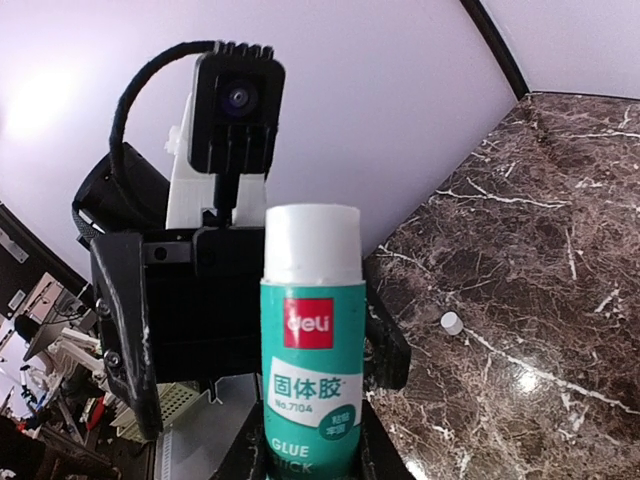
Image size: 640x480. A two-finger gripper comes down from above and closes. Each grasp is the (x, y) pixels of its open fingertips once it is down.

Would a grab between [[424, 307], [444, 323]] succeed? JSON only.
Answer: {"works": false, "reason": "misses"}

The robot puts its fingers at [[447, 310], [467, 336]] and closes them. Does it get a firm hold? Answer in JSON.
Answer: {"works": true}

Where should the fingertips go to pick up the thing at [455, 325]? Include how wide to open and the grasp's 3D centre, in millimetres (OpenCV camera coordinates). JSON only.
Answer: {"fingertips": [[440, 336], [466, 315]], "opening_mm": 44, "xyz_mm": [187, 112, 413]}

